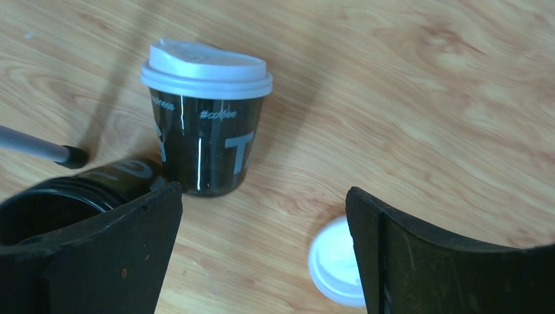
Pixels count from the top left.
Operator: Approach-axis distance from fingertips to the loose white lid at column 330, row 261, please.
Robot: 1.7 centimetres.
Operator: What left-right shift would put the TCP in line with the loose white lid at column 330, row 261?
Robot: 6.2 centimetres to the right.
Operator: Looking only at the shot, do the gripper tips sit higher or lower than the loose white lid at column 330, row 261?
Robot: Higher.
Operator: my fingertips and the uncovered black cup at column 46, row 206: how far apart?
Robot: 13.5 centimetres.
